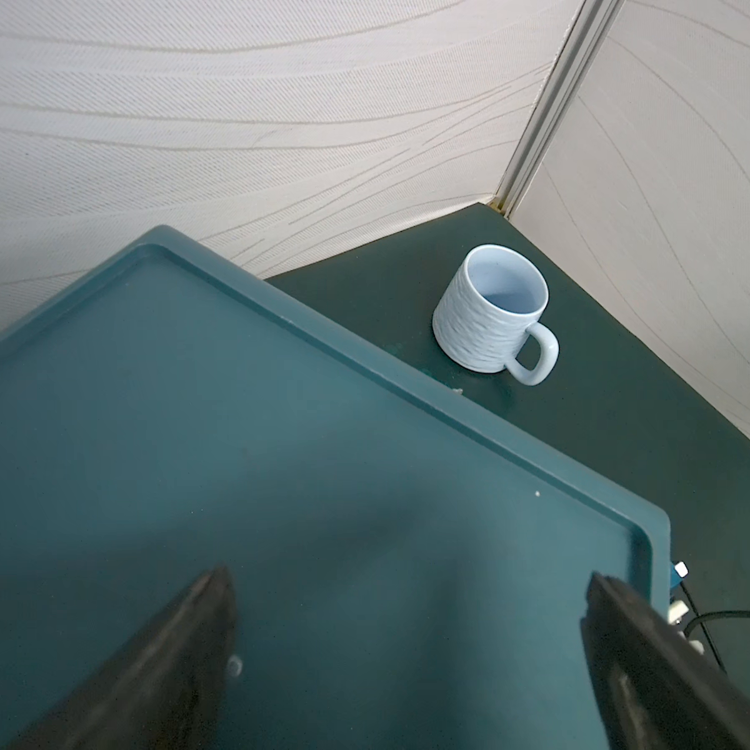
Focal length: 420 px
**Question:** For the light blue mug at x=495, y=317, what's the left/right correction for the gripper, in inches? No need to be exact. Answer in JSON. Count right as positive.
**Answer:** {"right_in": 3}

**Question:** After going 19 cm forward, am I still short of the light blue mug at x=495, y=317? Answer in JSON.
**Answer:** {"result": true}

